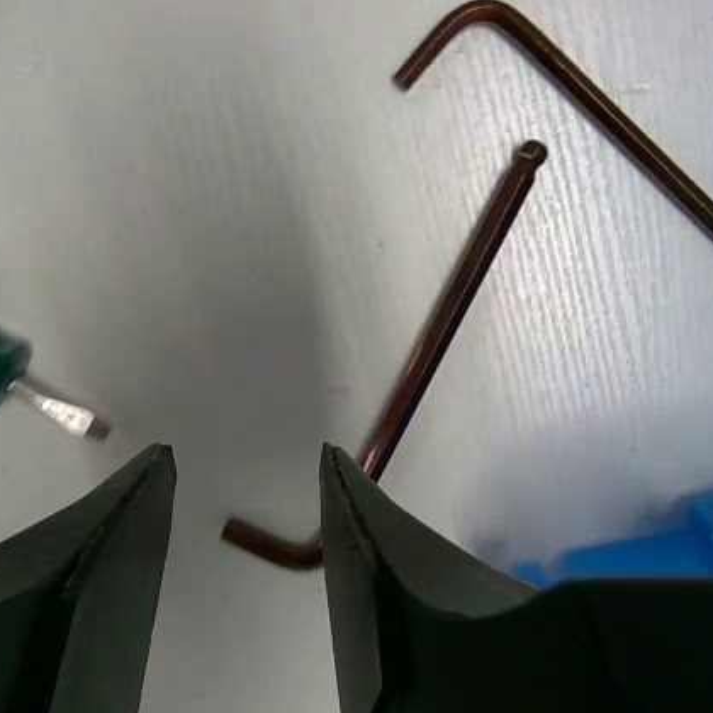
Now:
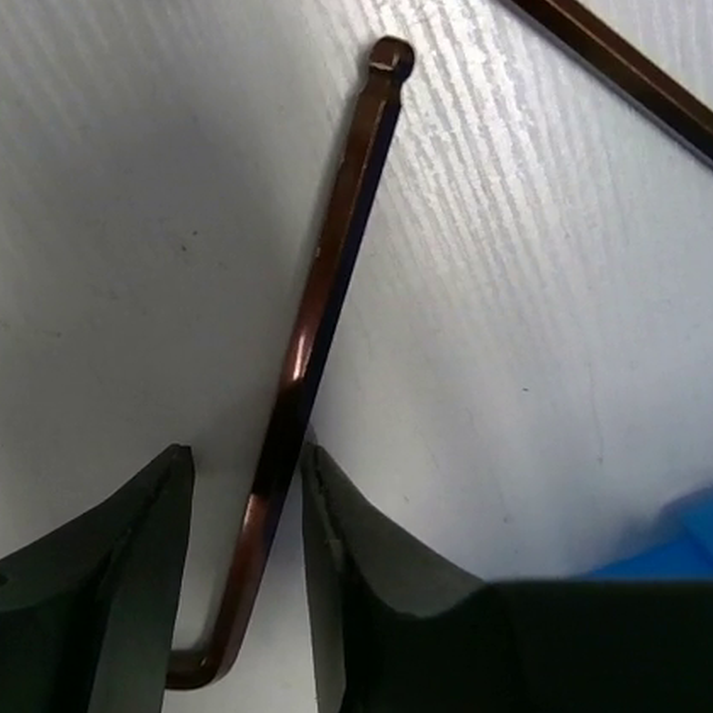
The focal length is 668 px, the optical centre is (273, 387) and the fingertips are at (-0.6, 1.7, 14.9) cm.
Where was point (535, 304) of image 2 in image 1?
[600, 324]
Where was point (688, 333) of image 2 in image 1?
[704, 365]
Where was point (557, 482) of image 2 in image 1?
[599, 460]
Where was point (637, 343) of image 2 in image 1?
[667, 365]
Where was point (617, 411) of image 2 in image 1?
[648, 411]
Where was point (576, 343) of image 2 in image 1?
[625, 360]
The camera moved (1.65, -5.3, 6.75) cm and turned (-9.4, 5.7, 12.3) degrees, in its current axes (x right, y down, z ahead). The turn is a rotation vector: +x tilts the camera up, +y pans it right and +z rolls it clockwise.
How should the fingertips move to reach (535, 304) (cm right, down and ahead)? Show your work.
Same point in image 1: (600, 324)
Lens distortion: small
Corrected for the turn = (600, 324) rotated by (9.4, -5.7, -12.3) degrees = (500, 155)
Parallax in y = 155 - 304 = -149 px
Pixels from centre = 155 - 387 = -232 px
Depth = (focal length * move down - pixels from centre * move ahead) / parallax = (668 * (-5.3) - (-232) * 6.75) / (-149) = (-3540.4 - (-1566)) / (-149) = -1974.4 / (-149) = 13.3 cm
Right of the camera = (x - centre x) * depth / focal length = (535 - 273) * 13.3 / 668 = 5.2 cm
Down from the camera = (y - centre y) * depth / focal length = (304 - 387) * 13.3 / 668 = -1.7 cm
From the fingertips = (right, down, depth) - fingertips = (5.2, -1.7, 13.3) - (-0.6, 1.7, 14.9) = (5.8, -3.4, -1.6) cm
Between the fingers? no
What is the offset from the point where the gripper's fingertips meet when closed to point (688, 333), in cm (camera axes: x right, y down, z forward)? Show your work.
Same point in image 1: (704, 365)
Lens distortion: small
Corrected for the turn = (704, 365) rotated by (9.4, -5.7, -12.3) degrees = (601, 176)
Parallax in y = 176 - 333 = -157 px
Pixels from centre = 176 - 387 = -211 px
Depth = (focal length * move down - pixels from centre * move ahead) / parallax = (668 * (-5.3) - (-211) * 6.75) / (-157) = (-3540.4 - (-1424.25)) / (-157) = -2116.15 / (-157) = 13.5 cm
Right of the camera = (x - centre x) * depth / focal length = (688 - 273) * 13.5 / 668 = 8.4 cm
Down from the camera = (y - centre y) * depth / focal length = (333 - 387) * 13.5 / 668 = -1.1 cm
From the fingertips = (right, down, depth) - fingertips = (8.4, -1.1, 13.5) - (-0.6, 1.7, 14.9) = (9.0, -2.8, -1.4) cm
Between the fingers? no
